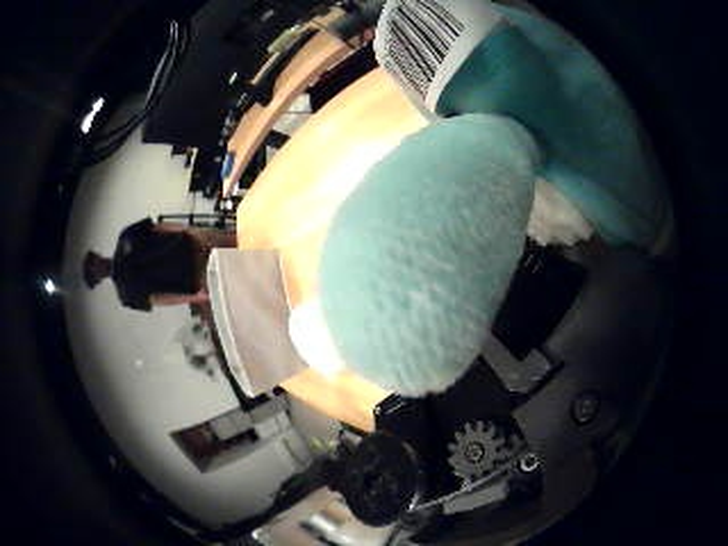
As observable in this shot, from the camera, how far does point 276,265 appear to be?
0.402 m

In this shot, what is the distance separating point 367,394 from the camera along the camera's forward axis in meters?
0.299

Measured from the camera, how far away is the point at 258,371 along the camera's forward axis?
11.84 inches

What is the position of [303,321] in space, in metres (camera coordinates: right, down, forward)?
(-0.083, 0.077, 0.237)

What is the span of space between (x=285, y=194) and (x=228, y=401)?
9.213 ft

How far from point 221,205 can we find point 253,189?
7.449 ft

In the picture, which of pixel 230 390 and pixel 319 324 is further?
pixel 230 390

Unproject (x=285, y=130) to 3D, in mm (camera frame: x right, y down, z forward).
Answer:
(-936, -1708, 1652)

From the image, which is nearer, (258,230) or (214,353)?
(258,230)

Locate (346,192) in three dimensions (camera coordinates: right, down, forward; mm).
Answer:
(-24, -130, 277)

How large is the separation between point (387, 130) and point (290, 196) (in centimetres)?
26.9

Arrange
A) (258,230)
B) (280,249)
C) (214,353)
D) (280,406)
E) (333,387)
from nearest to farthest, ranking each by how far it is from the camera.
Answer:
(333,387) < (280,249) < (258,230) < (214,353) < (280,406)

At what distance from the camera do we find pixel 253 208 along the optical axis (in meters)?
0.521

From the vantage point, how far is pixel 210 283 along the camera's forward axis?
425 mm

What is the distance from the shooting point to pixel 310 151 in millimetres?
325

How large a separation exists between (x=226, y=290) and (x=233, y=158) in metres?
0.578

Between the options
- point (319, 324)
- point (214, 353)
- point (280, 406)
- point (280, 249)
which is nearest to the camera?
point (319, 324)

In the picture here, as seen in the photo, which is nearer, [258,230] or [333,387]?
[333,387]

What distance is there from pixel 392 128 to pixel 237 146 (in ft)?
2.240

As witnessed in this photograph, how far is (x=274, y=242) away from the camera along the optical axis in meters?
0.439

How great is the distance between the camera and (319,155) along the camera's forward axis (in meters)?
0.309

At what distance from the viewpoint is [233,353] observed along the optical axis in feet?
1.406

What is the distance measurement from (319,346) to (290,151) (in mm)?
458
